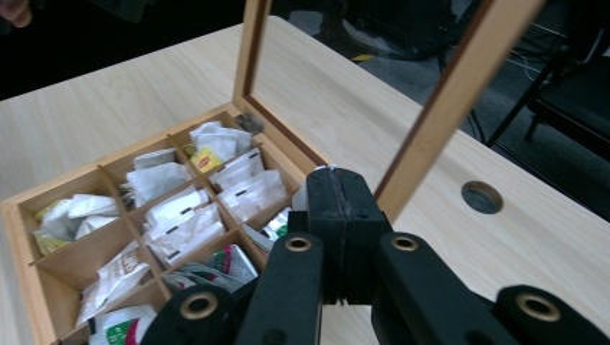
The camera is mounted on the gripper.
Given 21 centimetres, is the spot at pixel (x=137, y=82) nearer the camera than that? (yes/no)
No.
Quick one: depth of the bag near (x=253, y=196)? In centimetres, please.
29.6
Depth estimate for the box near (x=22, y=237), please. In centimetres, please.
24.8
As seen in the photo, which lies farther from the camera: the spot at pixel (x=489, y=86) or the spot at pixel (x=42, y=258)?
spot at pixel (x=489, y=86)
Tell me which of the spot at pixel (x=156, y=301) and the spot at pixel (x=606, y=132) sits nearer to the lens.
spot at pixel (x=156, y=301)
